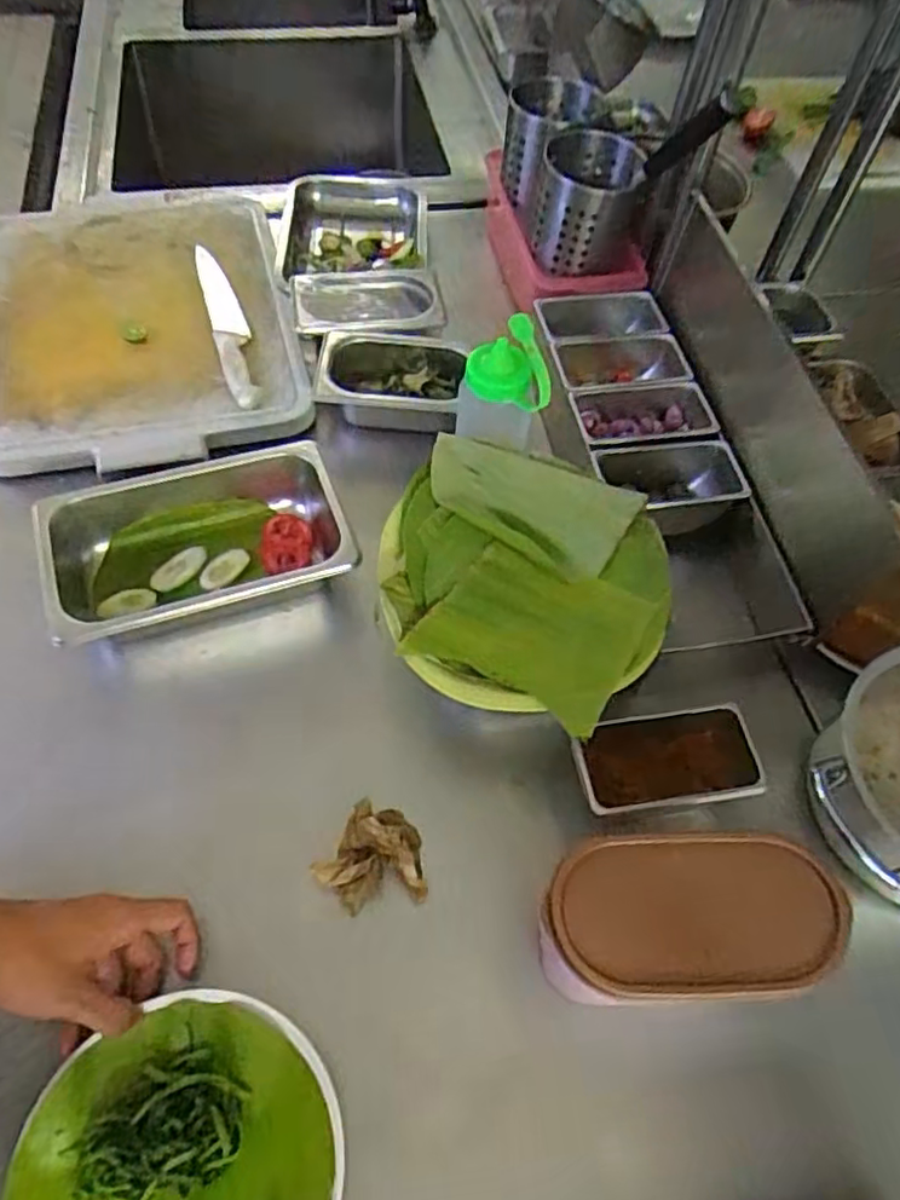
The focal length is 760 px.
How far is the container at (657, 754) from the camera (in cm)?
59.8
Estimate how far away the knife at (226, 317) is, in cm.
86.7
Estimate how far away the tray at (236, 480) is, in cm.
71.2
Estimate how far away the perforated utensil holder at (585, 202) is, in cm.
87.1
